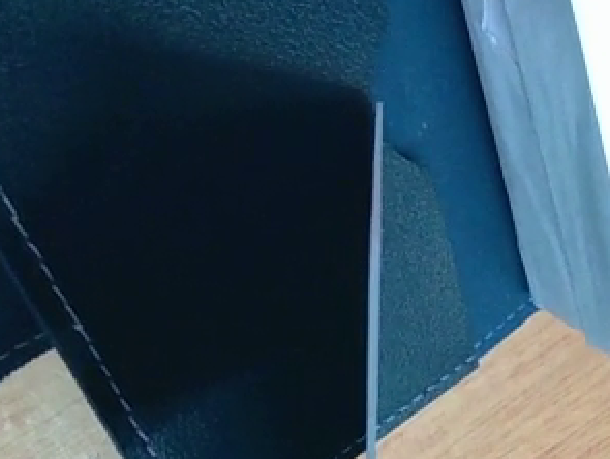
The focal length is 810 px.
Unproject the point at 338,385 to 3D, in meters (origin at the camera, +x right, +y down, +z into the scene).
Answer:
(0.005, 0.024, 0.122)

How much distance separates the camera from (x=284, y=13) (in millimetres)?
107

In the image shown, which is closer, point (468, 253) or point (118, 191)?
point (118, 191)

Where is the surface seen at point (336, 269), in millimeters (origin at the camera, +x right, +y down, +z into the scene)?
(5, 6, 118)

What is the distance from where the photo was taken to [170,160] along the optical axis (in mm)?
105

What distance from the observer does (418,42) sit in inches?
4.63

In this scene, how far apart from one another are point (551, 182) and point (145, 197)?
0.193 ft

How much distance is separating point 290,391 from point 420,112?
0.045 metres

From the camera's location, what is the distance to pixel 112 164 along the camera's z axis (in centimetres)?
10.1

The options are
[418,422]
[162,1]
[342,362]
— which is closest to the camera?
[162,1]

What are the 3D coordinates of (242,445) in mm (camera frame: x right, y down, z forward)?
(-9, 31, 117)

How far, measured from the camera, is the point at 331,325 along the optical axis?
4.72 inches

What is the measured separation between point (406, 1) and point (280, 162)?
30mm

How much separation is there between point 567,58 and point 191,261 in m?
0.057

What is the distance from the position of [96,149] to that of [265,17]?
0.028m

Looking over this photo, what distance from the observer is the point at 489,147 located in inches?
5.00

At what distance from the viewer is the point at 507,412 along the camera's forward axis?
0.155 metres

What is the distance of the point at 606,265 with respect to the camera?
0.381 ft

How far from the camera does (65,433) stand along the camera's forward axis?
122mm

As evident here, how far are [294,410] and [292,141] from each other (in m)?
0.040

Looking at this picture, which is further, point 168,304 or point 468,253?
point 468,253

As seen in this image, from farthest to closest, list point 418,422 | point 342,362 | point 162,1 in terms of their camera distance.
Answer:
point 418,422, point 342,362, point 162,1

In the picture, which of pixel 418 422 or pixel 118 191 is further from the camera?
pixel 418 422
